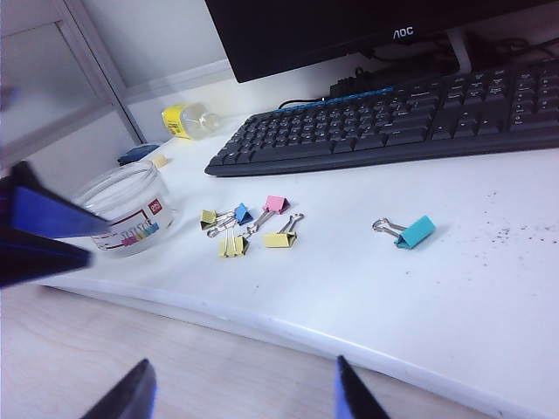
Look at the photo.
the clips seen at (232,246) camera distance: 14.2 in
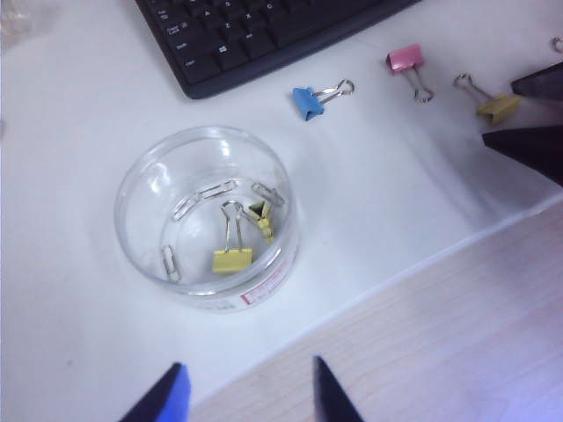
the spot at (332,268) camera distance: 10.4 in
